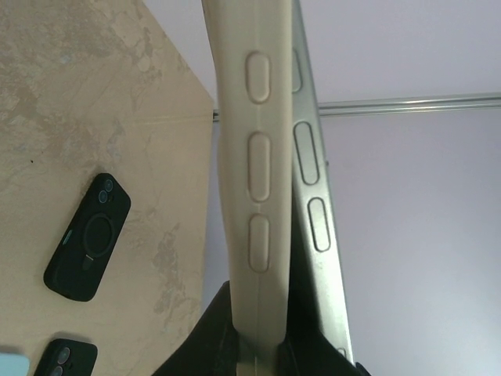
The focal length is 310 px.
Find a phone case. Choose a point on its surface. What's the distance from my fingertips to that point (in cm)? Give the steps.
Where the fingertips would meet: pixel (255, 297), depth ≈ 9.5 cm
Phone case: pixel (73, 273), depth ≈ 34.1 cm
Ahead = object depth - fingertip depth = 34.1 - 9.5 = 24.6 cm
Right of the fingertips ≈ -20.1 cm
Down from the fingertips ≈ 6.1 cm
Total distance = √(ahead² + right² + down²) = √(24.6² + (-20.1)² + 6.1²) = 32.3 cm
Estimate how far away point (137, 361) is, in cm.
47.6
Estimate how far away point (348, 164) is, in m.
0.797
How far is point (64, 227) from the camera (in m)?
0.342
